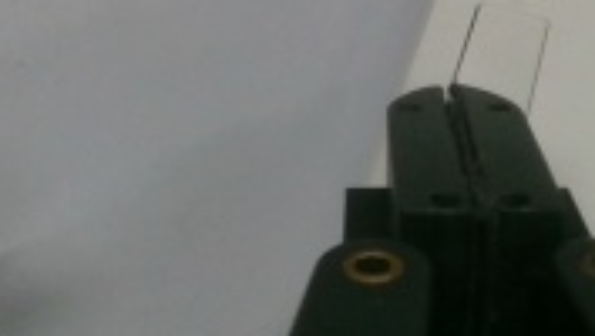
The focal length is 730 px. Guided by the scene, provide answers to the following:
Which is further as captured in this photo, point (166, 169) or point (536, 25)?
point (166, 169)

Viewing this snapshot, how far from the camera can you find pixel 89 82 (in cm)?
16.2

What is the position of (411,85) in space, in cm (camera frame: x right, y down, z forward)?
(1.9, -1.3, 11.7)

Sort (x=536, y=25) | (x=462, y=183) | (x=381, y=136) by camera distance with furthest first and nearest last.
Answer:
(x=381, y=136), (x=536, y=25), (x=462, y=183)

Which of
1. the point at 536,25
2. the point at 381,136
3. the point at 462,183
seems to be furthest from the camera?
the point at 381,136

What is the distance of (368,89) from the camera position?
0.16 m

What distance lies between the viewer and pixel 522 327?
79mm

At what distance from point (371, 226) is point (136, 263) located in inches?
2.71

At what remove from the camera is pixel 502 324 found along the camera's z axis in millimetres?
79

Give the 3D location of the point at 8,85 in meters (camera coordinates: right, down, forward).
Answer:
(-0.062, -0.018, 0.163)

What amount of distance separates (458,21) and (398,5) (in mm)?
37

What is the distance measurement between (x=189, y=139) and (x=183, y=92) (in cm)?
1.2

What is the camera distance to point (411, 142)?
9.1 centimetres

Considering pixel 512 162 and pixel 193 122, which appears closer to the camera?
pixel 512 162

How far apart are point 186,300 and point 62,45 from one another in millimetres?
67

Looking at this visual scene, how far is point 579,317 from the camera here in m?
0.07

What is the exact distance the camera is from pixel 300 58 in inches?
6.34

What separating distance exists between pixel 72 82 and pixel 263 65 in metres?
0.04

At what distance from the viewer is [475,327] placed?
0.261 feet

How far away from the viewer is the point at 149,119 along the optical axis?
0.16m

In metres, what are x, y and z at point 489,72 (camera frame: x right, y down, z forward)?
(0.034, -0.017, 0.125)

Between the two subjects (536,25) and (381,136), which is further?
(381,136)

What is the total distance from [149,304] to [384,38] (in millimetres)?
75
